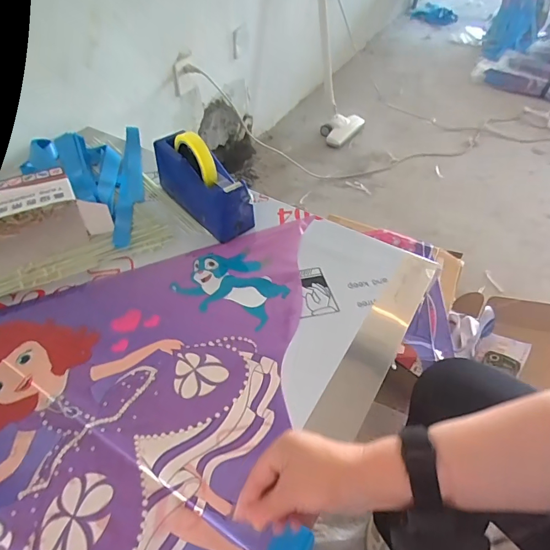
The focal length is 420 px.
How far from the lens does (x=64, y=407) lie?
1.644 ft

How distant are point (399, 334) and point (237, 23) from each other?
1195 mm

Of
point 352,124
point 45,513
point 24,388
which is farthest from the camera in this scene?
point 352,124

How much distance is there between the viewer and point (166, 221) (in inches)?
28.34

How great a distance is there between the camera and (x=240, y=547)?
1.347 feet

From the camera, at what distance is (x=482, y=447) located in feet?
1.105

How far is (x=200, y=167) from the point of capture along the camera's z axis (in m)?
0.670

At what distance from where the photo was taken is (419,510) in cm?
33.3

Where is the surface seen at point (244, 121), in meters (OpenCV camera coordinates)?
(-0.109, -0.555, 1.532)

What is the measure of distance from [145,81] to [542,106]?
168.2 cm

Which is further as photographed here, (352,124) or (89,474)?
(352,124)

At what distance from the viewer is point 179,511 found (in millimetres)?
432

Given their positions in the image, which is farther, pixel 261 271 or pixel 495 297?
pixel 495 297

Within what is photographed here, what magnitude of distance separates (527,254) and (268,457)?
47.69 inches

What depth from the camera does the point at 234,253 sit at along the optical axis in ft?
2.208

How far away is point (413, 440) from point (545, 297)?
3.356 feet

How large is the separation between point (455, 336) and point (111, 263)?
33.04 inches

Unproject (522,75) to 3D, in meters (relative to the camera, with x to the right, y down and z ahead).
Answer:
(1.072, -0.862, 1.834)

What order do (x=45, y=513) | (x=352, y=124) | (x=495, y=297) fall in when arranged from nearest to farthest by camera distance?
(x=45, y=513) → (x=495, y=297) → (x=352, y=124)

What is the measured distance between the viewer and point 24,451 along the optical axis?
47.0 centimetres

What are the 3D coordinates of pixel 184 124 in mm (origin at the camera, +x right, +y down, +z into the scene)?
(-261, -432, 1220)

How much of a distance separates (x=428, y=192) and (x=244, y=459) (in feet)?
4.144
